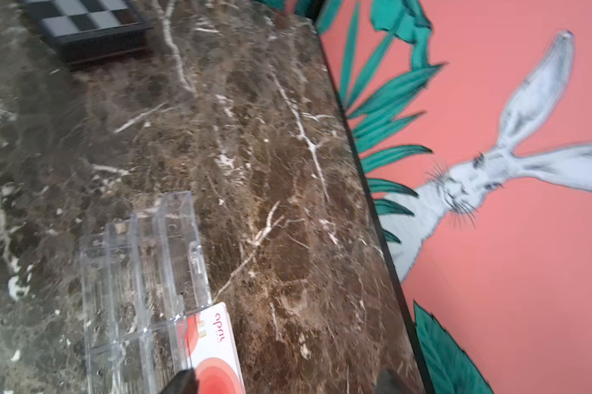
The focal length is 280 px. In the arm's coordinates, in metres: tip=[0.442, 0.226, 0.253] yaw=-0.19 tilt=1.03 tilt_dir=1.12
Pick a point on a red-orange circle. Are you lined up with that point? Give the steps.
Red-orange circle: at (218, 379)
Where the gripper would land if lowered vertically: (190, 388)
Error right in the picture ≈ 0.007 m
Error up in the picture ≈ 0.004 m
Picture right, in the arm's axes = (cos(yaw), sin(yaw)) = (cos(-0.19), sin(-0.19)) = (0.982, -0.189)
Picture up, in the arm's axes = (-sin(yaw), cos(yaw)) = (0.189, 0.982)
Move = error right × picture right + error up × picture up = 0.007 × (0.982, -0.189) + 0.004 × (0.189, 0.982) = (0.008, 0.003) m
New position = tip + move = (0.442, 0.226) + (0.008, 0.003) = (0.450, 0.229) m
Distance to move = √(0.008² + 0.003²) = 0.009 m
Lined up (within 0.02 m)? 0.009 < 0.02, so yes
